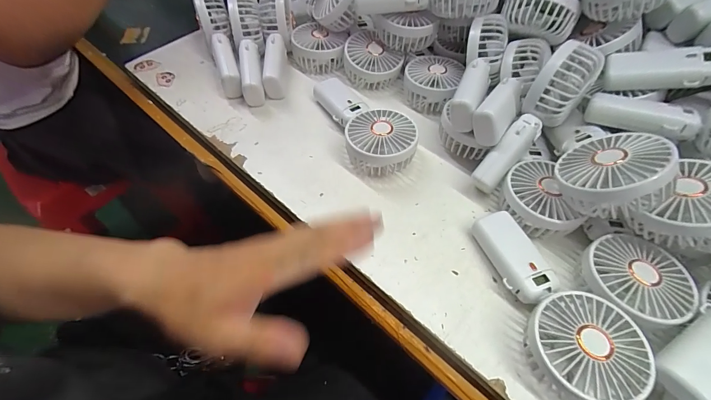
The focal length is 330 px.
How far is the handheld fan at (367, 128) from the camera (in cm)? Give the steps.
Endpoints: (313, 94), (416, 149)
Physical size ~ 15.0 cm
Apparent size = sqrt((416 - 313)**2 + (149 - 94)**2) = 117 px
Distance = focal length * physical size / apparent size = 330 * 15.0 / 117 = 42.3 cm
